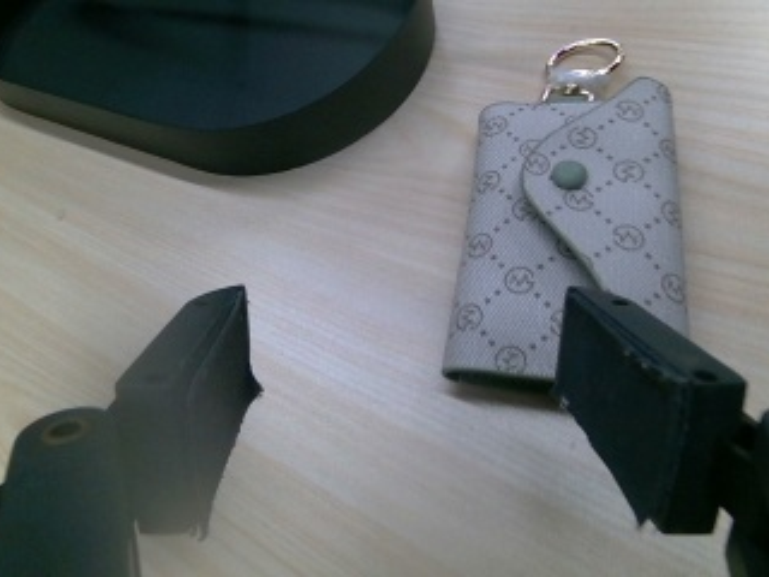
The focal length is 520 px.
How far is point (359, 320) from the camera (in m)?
0.184
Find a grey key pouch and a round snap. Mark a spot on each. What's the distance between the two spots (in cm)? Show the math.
Grey key pouch: pixel (568, 236), depth ~ 14.8 cm
Round snap: pixel (570, 174), depth ~ 15.7 cm
Offset in the image plane ~ 2.0 cm
Depth offset = 15.7 - 14.8 = 0.9 cm
Straight-line distance = sqrt(offset in the image plane**2 + depth offset**2) = sqrt(2.0**2 + 0.9**2) = 2.2 cm
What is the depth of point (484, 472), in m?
0.153
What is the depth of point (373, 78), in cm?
20.4
